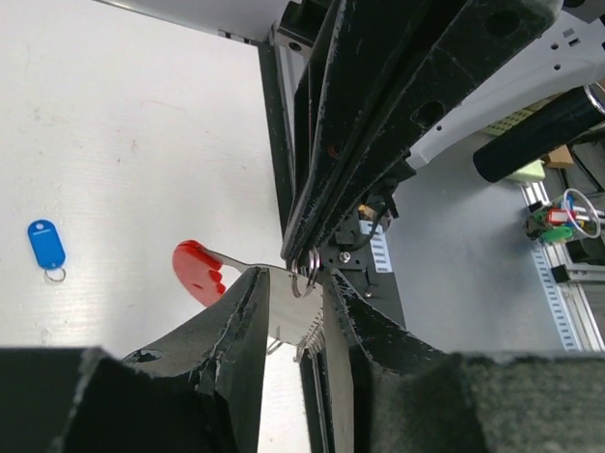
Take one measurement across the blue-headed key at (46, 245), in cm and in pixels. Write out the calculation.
Actual size ≈ 5.0 cm
Opposite edges: (38, 219), (55, 270)
Size in the image = √((55 − 38)² + (270 − 219)²) = 54 px
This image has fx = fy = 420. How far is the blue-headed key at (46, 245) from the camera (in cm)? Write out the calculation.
Depth = focal length × actual size ÷ size in the image = 420 × 5.0 ÷ 54 = 38.9 cm
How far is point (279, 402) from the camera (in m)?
0.417
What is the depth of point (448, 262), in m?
0.623
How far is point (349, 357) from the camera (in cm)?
7.4
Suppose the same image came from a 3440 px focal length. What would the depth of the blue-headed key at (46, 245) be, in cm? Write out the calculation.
Depth = focal length × actual size ÷ size in the image = 3440 × 5.0 ÷ 54 = 318.5 cm
